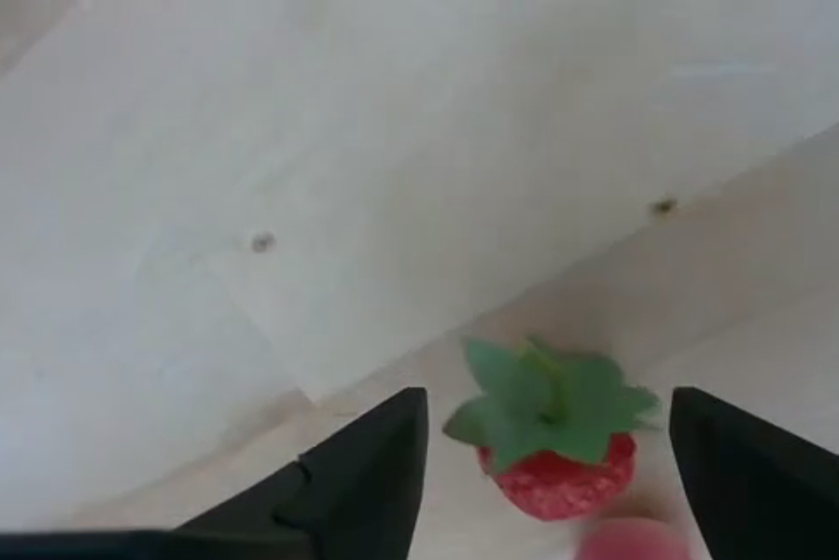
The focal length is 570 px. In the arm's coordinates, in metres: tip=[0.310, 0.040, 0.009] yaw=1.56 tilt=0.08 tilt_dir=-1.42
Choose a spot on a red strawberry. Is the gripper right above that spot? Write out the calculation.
Red strawberry: pixel (548, 447)
Where the gripper would land: (553, 384)
Gap right in the picture ≈ -0.001 m
Gap up in the picture ≈ -0.012 m
Picture right, in the arm's axes = (cos(yaw), sin(yaw)) = (cos(1.56), sin(1.56)) = (0.011, 1.000)
Picture up, in the arm's axes = (-sin(yaw), cos(yaw)) = (-1.000, 0.011)
Move = gap right × picture right + gap up × picture up = -0.001 × (0.011, 1.000) + (-0.012) × (-1.000, 0.011) = (0.012, -0.001) m
New position = tip + move = (0.310, 0.040) + (0.012, -0.001) = (0.322, 0.039) m
Length of the move = √(0.012² + (-0.001)²) = 0.012 m
Lined up (within 0.02 m)? 0.012 < 0.02, so yes
